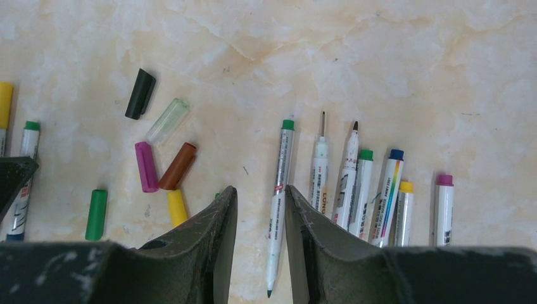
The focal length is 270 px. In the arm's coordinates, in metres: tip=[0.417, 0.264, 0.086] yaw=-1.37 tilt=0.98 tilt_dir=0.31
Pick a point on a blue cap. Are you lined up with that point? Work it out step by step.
Blue cap: at (396, 154)
Spot straight below the gripper: (275, 188)
Offset right in the image ≈ 0.088 m
Offset up in the image ≈ 0.025 m
Image right, in the arm's axes = (cos(yaw), sin(yaw)) = (cos(-1.37), sin(-1.37)) = (0.199, -0.980)
Image up, in the arm's axes = (-sin(yaw), cos(yaw)) = (0.980, 0.199)
Move = offset right × image right + offset up × image up = 0.088 × (0.199, -0.980) + 0.025 × (0.980, 0.199) = (0.042, -0.081) m
New position = tip + move = (0.417, 0.264) + (0.042, -0.081) = (0.459, 0.183) m
Distance to move = √(0.042² + (-0.081)²) = 0.091 m
Lined up (within 0.02 m)? 0.091 ≥ 0.02, so no
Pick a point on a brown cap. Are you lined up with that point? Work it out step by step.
Brown cap: at (170, 182)
Spot straight below the gripper: (275, 188)
Offset right in the image ≈ -0.082 m
Offset up in the image ≈ 0.003 m
Image right, in the arm's axes = (cos(yaw), sin(yaw)) = (cos(-1.37), sin(-1.37)) = (0.199, -0.980)
Image up, in the arm's axes = (-sin(yaw), cos(yaw)) = (0.980, 0.199)
Move = offset right × image right + offset up × image up = -0.082 × (0.199, -0.980) + 0.003 × (0.980, 0.199) = (-0.013, 0.081) m
New position = tip + move = (0.417, 0.264) + (-0.013, 0.081) = (0.404, 0.345) m
Distance to move = √((-0.013)² + 0.081²) = 0.082 m
Lined up (within 0.02 m)? 0.082 ≥ 0.02, so no
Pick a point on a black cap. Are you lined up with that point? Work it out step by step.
Black cap: at (144, 85)
Spot straight below the gripper: (275, 188)
Offset right in the image ≈ -0.107 m
Offset up in the image ≈ 0.083 m
Image right, in the arm's axes = (cos(yaw), sin(yaw)) = (cos(-1.37), sin(-1.37)) = (0.199, -0.980)
Image up, in the arm's axes = (-sin(yaw), cos(yaw)) = (0.980, 0.199)
Move = offset right × image right + offset up × image up = -0.107 × (0.199, -0.980) + 0.083 × (0.980, 0.199) = (0.060, 0.121) m
New position = tip + move = (0.417, 0.264) + (0.060, 0.121) = (0.477, 0.385) m
Distance to move = √(0.060² + 0.121²) = 0.135 m
Lined up (within 0.02 m)? 0.135 ≥ 0.02, so no
